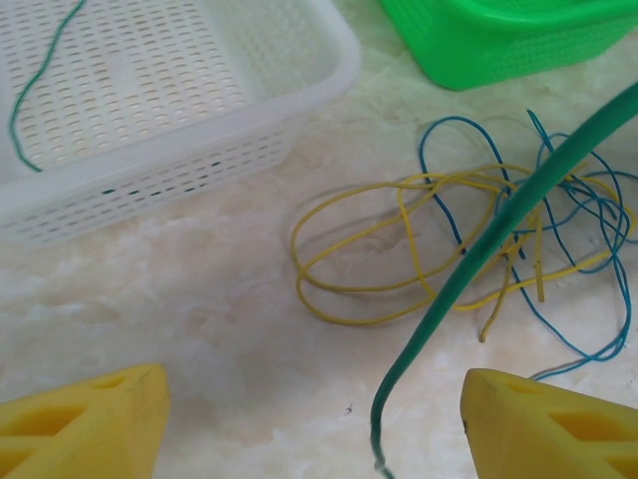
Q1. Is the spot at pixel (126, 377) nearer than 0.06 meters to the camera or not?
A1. No

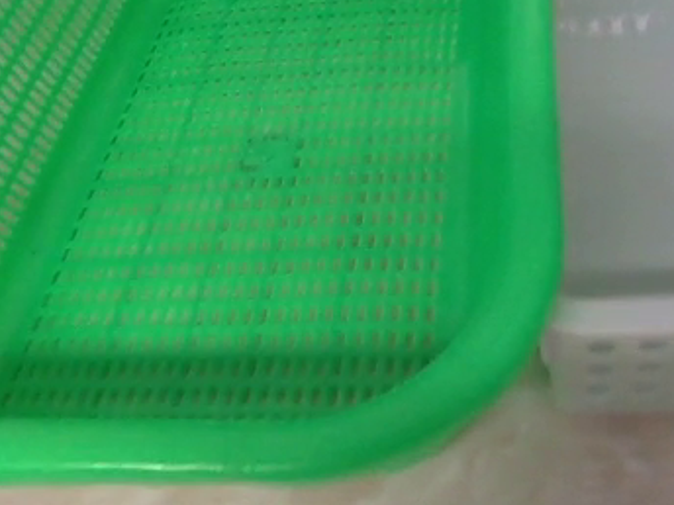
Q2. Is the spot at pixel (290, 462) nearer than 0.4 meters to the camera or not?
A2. Yes

